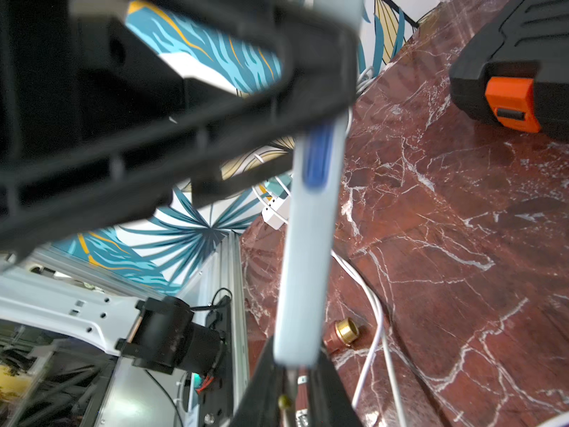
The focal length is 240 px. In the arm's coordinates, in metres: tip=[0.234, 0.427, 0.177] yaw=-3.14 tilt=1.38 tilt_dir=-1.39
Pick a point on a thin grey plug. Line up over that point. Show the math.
Thin grey plug: pixel (291, 380)
Where the gripper would land: (446, 419)
Gap right in the image ≈ 0.011 m, ignoring height (the point only appears left of the landing spot because of the viewpoint)
Gap up in the image ≈ -0.015 m, ignoring height (the point only appears above the landing spot because of the viewpoint)
Image right, in the arm's axes = (cos(yaw), sin(yaw)) = (cos(-3.14), sin(-3.14)) = (-1.000, -0.002)
Image up, in the arm's axes = (-sin(yaw), cos(yaw)) = (0.002, -1.000)
Move = gap right × image right + gap up × image up = 0.011 × (-1.000, -0.002) + (-0.015) × (0.002, -1.000) = (-0.011, 0.015) m
Goal = tip + move = (0.234, 0.427) + (-0.011, 0.015) = (0.223, 0.442) m
Distance to move = √((-0.011)² + 0.015²) = 0.019 m
Lined up to begin with (within 0.02 m)? 0.019 < 0.02, so yes
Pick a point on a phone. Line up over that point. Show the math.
Phone: pixel (308, 240)
Where the gripper would land: (446, 419)
Gap right in the image ≈ 0.043 m, ignoring height (the point only appears left of the landing spot because of the viewpoint)
Gap up in the image ≈ -0.002 m
Image right, in the arm's axes = (cos(yaw), sin(yaw)) = (cos(-3.14), sin(-3.14)) = (-1.000, -0.002)
Image up, in the arm's axes = (-sin(yaw), cos(yaw)) = (0.002, -1.000)
Move = gap right × image right + gap up × image up = 0.043 × (-1.000, -0.002) + (-0.002) × (0.002, -1.000) = (-0.043, 0.002) m
Goal = tip + move = (0.234, 0.427) + (-0.043, 0.002) = (0.191, 0.429) m
Distance to move = √((-0.043)² + 0.002²) = 0.043 m
Lined up to begin with (within 0.02 m)? 0.043 ≥ 0.02, so no
